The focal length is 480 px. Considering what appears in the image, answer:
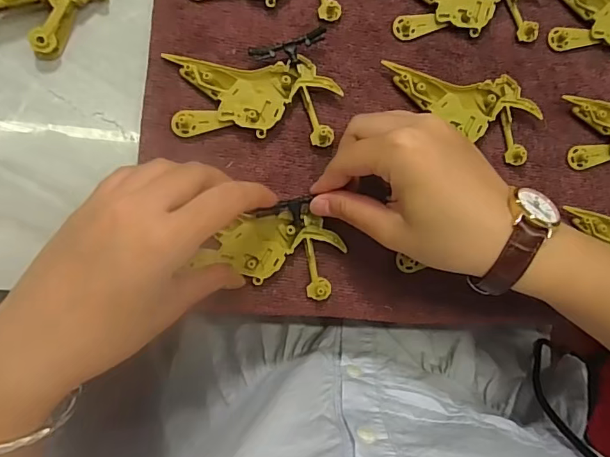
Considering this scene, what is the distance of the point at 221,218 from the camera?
232 millimetres

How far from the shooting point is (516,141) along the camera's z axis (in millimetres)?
303

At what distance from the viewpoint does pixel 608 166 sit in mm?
302

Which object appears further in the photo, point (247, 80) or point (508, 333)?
point (508, 333)

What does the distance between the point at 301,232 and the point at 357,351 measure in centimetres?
12.0

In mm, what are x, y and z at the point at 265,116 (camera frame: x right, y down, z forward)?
(-23, -69, 291)

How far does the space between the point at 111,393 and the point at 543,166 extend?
50.6 cm

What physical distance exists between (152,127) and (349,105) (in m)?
0.122

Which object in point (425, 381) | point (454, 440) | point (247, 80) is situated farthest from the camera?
point (425, 381)

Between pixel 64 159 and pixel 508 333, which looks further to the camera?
pixel 508 333

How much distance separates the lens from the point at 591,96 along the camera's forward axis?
0.303m

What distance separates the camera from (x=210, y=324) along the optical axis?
0.433 m

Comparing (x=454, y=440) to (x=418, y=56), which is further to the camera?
(x=418, y=56)

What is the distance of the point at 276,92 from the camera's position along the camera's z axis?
291 mm

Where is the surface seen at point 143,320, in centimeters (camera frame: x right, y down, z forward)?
(-7.3, 4.1, 23.2)

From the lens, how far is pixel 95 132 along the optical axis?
30.5 cm

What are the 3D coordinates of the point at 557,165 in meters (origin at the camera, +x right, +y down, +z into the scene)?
(0.171, -0.043, 0.303)

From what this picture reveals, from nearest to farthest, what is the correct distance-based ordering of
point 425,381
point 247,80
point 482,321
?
point 247,80 < point 425,381 < point 482,321

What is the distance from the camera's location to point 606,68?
11.81 inches

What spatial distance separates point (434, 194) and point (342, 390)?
0.163 meters

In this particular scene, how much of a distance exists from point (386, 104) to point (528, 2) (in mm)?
123

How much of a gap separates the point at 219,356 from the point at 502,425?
219 millimetres

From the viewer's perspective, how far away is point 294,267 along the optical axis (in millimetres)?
302
